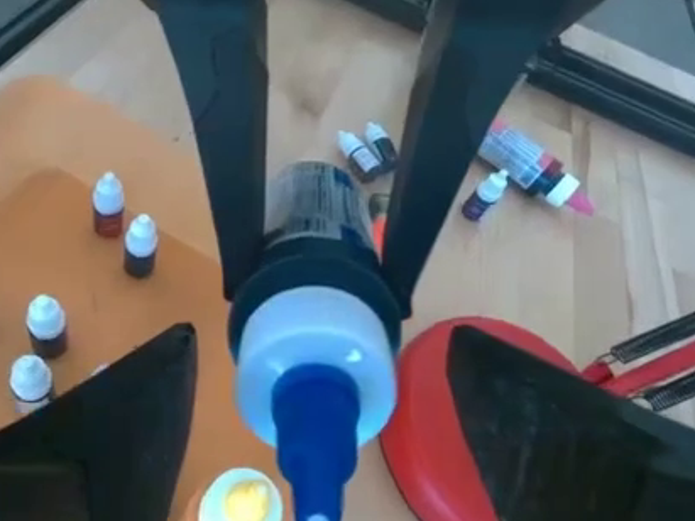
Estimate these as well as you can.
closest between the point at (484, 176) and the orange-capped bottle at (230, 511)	orange-capped bottle at (230, 511)
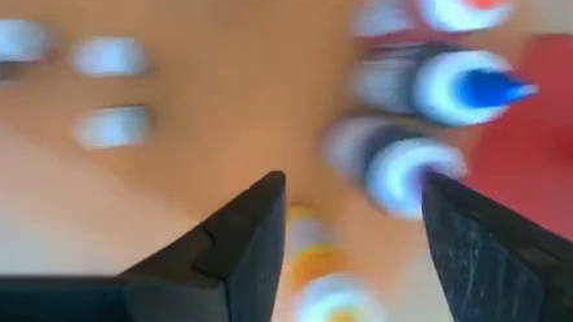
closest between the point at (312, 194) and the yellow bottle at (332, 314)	yellow bottle at (332, 314)
